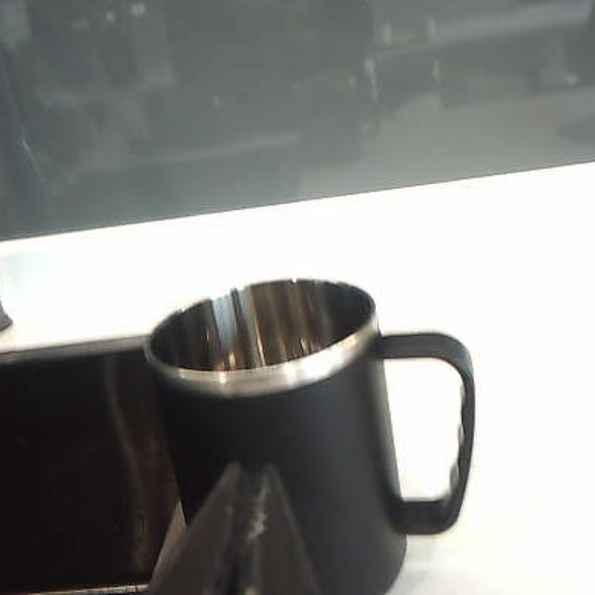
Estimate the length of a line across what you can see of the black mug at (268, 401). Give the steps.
Actual span: about 12.7 cm
Edge pixels: (148, 339), (461, 502)
Span in the image = sqrt((461 - 148)^2 + (502 - 339)^2) = 353 px
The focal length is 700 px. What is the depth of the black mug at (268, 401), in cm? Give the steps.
Distance = focal length * actual span / span in the image = 700 * 12.7 / 353 = 25.2 cm
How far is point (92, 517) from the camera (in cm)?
49.8
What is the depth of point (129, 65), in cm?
59.1
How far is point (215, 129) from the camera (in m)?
0.606
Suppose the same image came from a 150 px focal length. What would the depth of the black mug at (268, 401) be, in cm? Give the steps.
Distance = focal length * actual span / span in the image = 150 * 12.7 / 353 = 5.4 cm
